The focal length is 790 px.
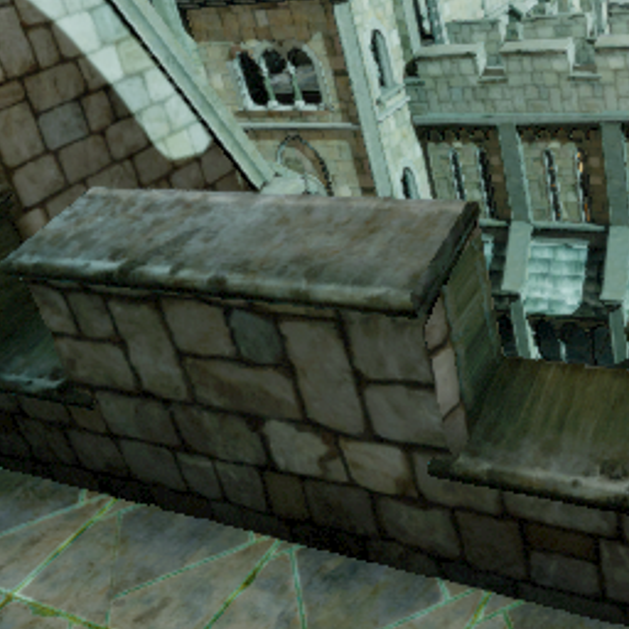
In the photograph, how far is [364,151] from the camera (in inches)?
898

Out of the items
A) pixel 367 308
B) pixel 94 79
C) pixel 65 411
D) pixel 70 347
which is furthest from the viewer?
pixel 94 79

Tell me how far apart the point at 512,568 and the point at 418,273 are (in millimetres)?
1474

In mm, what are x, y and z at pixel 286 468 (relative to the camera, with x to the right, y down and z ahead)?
(-91, 724, 4164)

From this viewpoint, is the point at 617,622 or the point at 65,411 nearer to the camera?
the point at 617,622

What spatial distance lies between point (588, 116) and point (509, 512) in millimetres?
19421

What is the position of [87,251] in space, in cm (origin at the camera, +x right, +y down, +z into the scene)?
(-106, -34, 422)

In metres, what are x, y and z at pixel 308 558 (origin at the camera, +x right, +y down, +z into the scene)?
(0.02, 1.21, 4.38)

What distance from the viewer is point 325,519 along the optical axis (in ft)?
13.8

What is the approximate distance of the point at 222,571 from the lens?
450cm

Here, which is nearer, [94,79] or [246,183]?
[94,79]

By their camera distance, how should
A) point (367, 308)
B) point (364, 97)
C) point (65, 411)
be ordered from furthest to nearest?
point (364, 97) > point (65, 411) > point (367, 308)

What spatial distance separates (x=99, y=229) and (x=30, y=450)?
1.81 metres

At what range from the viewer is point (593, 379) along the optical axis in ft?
11.4

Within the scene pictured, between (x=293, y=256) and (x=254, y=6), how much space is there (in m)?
20.5

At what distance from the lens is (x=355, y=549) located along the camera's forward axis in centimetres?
423

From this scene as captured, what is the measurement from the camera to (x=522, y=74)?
20987 millimetres

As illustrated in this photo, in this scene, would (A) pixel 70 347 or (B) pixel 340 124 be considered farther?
(B) pixel 340 124

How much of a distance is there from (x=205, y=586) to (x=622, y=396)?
7.73 ft

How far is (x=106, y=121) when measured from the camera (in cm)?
733

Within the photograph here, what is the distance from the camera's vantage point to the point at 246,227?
3.87 m

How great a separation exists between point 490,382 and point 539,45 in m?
19.2

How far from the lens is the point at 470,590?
3880mm
